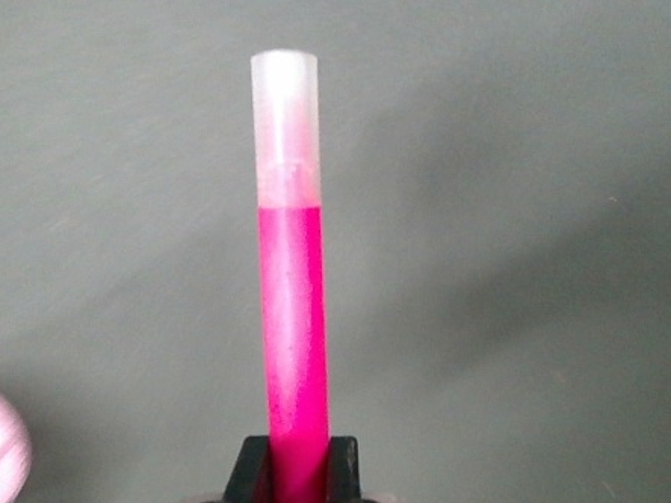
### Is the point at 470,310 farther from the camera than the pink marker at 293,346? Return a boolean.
True

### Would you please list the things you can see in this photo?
There is a bright pink marker with a translucent cap, a pair of black gripper jaws, and part of a rounded pink object at the left edge.

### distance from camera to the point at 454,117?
25.6 cm.

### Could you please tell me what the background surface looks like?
A plain, dark grey surface

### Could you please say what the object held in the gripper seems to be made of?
Plastic

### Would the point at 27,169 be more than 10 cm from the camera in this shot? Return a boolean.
True

